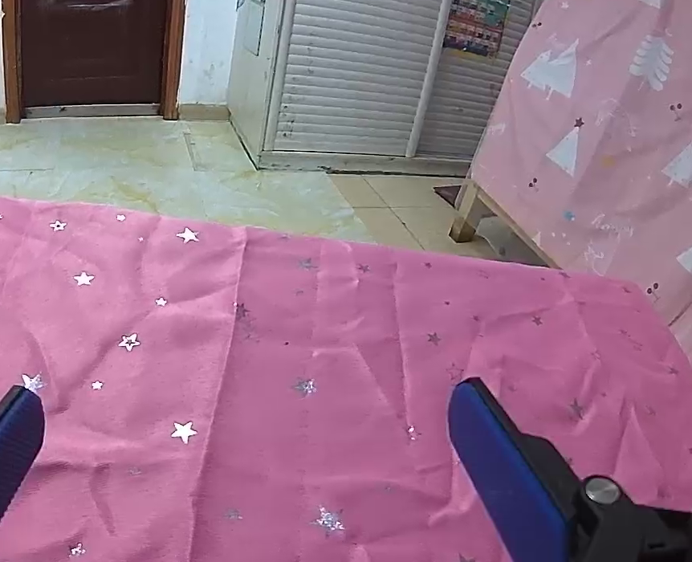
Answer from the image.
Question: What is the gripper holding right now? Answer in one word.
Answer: Nothing

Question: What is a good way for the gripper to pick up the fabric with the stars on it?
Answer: Pinch a raised fold gently

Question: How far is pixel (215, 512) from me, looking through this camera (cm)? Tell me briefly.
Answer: Depth: 16.9 centimetres.

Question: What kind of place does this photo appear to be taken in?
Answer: Indoor room with tiled floor

